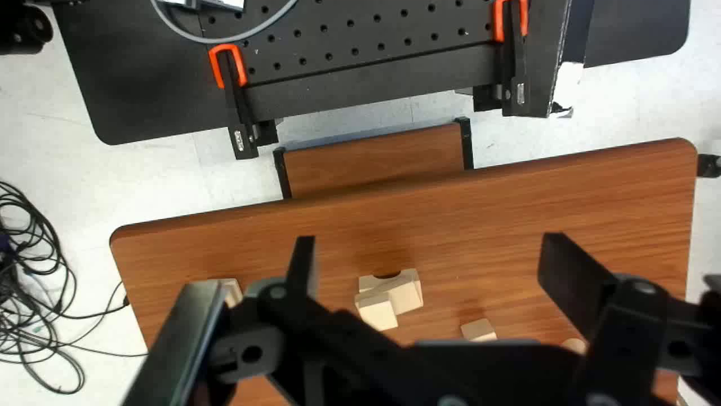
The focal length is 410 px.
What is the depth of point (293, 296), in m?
0.11
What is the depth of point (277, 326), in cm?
10.7
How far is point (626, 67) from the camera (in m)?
1.10
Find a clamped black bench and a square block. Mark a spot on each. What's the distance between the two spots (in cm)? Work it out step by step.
Clamped black bench: at (360, 74), depth ≈ 41.1 cm
Square block: at (479, 330), depth ≈ 44.9 cm
Gap across the image ≈ 29.5 cm
Depth gap = 44.9 - 41.1 = 3.8 cm
Straight-line distance = √(gap across the image² + depth gap²) = √(29.5² + 3.8²) = 29.7 cm
